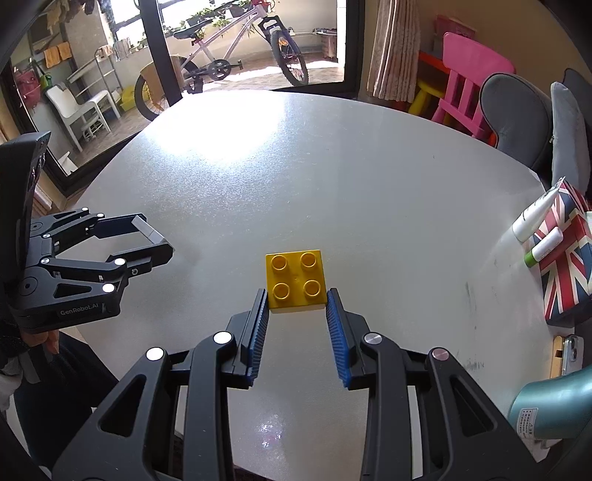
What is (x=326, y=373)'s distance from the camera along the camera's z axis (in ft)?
0.492

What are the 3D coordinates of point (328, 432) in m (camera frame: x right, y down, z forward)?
(0.024, 0.144, 0.124)

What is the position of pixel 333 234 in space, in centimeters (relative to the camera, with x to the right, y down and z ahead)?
(3.6, -0.5, 21.4)

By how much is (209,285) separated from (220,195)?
0.363 ft

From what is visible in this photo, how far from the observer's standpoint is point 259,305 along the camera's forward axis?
4.17 inches

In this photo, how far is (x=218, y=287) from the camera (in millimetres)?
193

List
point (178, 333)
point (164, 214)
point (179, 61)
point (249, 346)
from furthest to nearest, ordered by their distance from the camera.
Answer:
point (179, 61)
point (164, 214)
point (178, 333)
point (249, 346)

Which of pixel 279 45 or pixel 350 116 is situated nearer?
pixel 350 116

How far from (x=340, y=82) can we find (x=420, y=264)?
1.435 metres

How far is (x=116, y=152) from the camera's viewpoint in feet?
3.415

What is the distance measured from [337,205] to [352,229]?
0.034 meters

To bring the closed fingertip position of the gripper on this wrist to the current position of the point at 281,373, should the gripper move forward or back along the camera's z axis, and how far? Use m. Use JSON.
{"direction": "forward", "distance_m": 0.023}

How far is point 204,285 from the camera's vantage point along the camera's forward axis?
0.194 m

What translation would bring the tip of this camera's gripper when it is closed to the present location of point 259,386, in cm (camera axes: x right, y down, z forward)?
(-2.9, 7.5, 1.8)

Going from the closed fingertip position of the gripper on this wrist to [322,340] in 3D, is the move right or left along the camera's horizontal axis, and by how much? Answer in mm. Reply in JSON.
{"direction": "right", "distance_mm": 20}

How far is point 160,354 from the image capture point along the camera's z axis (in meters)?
0.065

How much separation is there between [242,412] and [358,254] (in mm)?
168

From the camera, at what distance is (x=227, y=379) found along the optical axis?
66 millimetres

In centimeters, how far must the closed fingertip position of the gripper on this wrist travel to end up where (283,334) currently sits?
5.6

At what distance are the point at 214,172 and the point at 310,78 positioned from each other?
5.787 ft

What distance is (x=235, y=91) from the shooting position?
434 mm

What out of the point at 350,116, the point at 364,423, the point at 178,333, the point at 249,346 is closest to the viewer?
the point at 249,346

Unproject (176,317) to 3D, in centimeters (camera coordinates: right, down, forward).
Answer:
(-10.8, 7.0, 17.8)

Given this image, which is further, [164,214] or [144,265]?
[164,214]

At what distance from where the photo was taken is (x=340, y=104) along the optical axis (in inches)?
14.10

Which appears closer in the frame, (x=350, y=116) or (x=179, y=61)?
(x=350, y=116)

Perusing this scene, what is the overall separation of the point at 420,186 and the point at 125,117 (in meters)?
2.721
